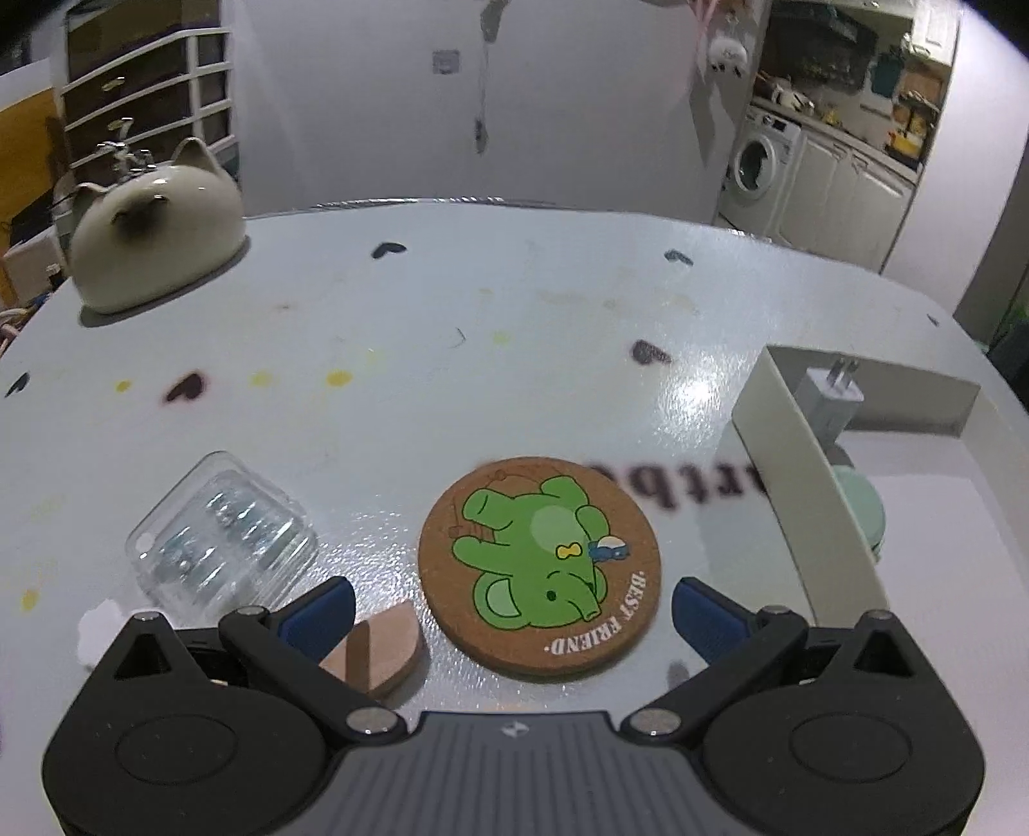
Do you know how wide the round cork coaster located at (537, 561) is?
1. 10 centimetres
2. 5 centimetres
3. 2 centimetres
1.
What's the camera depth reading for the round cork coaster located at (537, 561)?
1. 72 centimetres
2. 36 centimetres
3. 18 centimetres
3.
